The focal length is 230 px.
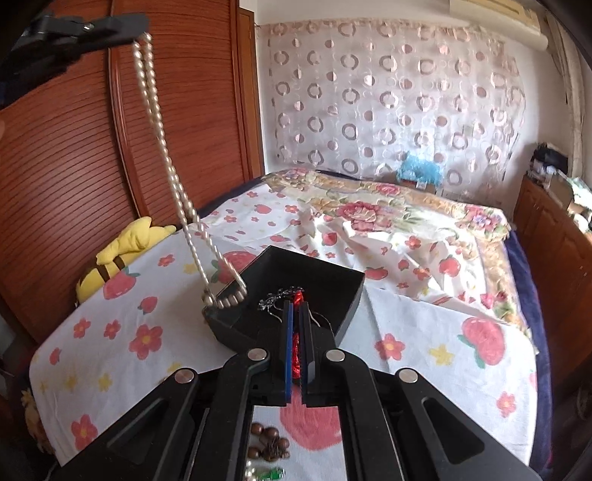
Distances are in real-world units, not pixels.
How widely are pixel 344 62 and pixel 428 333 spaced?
2.033 m

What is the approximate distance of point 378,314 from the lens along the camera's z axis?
0.265 metres

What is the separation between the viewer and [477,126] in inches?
48.63

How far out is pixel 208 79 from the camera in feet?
2.863

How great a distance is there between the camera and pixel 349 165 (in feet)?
6.508

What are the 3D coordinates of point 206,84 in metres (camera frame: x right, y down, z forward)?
(-0.426, -0.758, 0.876)

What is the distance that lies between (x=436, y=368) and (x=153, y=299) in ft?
1.269

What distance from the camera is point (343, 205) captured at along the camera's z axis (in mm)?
1122

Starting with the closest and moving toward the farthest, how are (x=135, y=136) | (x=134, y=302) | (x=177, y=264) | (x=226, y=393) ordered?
(x=226, y=393)
(x=134, y=302)
(x=177, y=264)
(x=135, y=136)

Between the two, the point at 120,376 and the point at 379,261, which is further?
the point at 379,261

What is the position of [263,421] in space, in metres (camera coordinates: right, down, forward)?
(-0.030, 0.166, 0.166)

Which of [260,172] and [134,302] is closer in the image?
[134,302]

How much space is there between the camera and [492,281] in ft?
2.032

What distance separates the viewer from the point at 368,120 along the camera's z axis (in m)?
1.687

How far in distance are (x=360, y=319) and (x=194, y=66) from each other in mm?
1164

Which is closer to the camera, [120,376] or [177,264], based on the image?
[120,376]

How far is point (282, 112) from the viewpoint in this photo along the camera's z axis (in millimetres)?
1972

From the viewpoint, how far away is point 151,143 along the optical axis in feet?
2.415

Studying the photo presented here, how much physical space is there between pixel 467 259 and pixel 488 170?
1258 mm

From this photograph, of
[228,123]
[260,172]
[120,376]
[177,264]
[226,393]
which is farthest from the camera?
[260,172]

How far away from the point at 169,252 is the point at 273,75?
2099 mm

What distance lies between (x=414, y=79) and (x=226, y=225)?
5.735 feet

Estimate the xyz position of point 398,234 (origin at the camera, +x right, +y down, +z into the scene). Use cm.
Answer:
(41.2, -2.6, 87.3)
